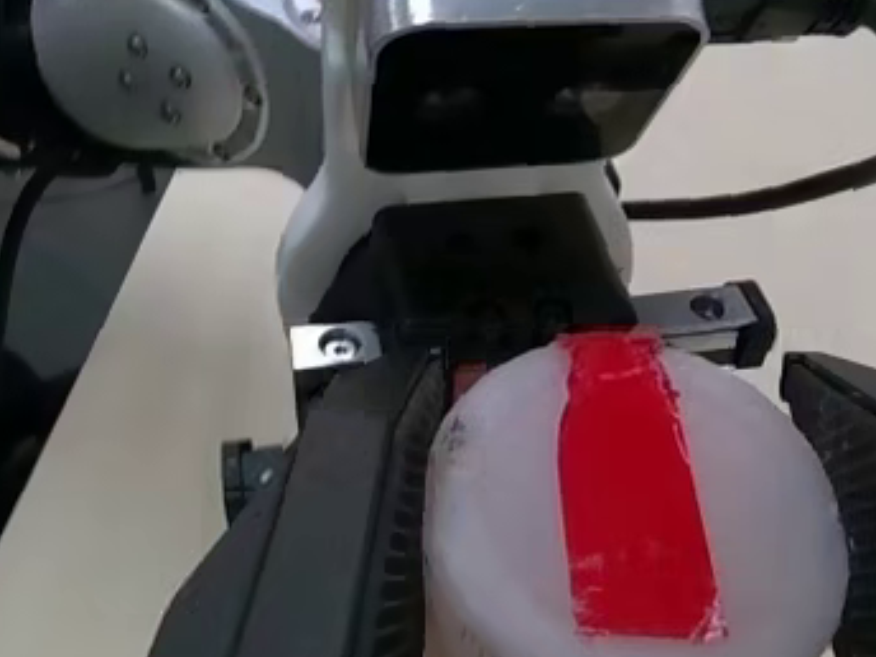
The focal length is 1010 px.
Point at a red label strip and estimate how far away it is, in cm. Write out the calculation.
Pixel: (632, 518)
Opposite edges: (560, 501), (690, 478)
Apparent size = √((690 - 560)² + (501 - 478)²) = 132 px
Physical size ≈ 1.1 cm
Distance = focal length · physical size / apparent size = 1010 · 1.1 / 132 = 8.4 cm
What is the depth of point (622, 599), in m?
0.08
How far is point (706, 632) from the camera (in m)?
0.07
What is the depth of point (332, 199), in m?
0.17
